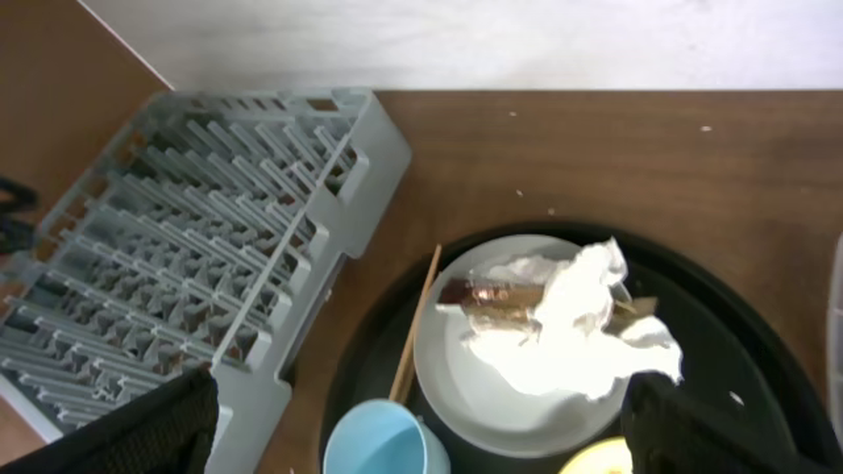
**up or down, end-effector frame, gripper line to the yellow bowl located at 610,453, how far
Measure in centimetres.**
16.5 down

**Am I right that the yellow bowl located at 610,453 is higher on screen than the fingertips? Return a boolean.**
false

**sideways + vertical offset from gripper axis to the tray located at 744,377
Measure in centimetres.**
22.7 right; 14.1 down

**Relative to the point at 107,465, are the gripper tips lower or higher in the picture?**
higher

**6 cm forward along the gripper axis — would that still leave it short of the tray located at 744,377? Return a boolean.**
true

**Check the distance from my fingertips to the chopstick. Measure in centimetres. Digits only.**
30.3

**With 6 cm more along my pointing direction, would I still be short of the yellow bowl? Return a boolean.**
true

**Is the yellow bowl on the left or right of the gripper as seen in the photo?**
right

